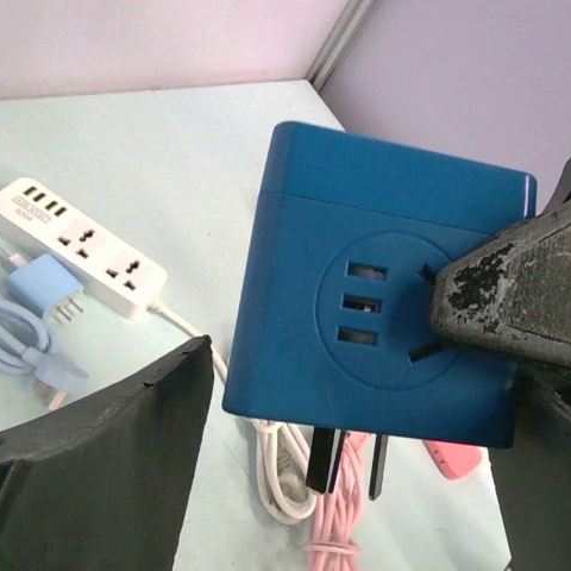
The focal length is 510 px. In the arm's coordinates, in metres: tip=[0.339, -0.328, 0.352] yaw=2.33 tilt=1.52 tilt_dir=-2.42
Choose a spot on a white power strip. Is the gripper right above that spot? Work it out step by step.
White power strip: at (30, 214)
Where the gripper would land: (342, 351)
Gap right in the picture ≈ -0.146 m
Gap up in the picture ≈ 0.246 m
Picture right, in the arm's axes = (cos(yaw), sin(yaw)) = (cos(2.33), sin(2.33)) = (-0.688, 0.725)
Picture up, in the arm's axes = (-sin(yaw), cos(yaw)) = (-0.725, -0.688)
Move = gap right × picture right + gap up × picture up = -0.146 × (-0.688, 0.725) + 0.246 × (-0.725, -0.688) = (-0.078, -0.275) m
Target = tip + move = (0.339, -0.328) + (-0.078, -0.275) = (0.261, -0.603) m
Distance to move = √((-0.078)² + (-0.275)²) = 0.286 m
Lined up (within 0.02 m)? 0.286 ≥ 0.02, so no
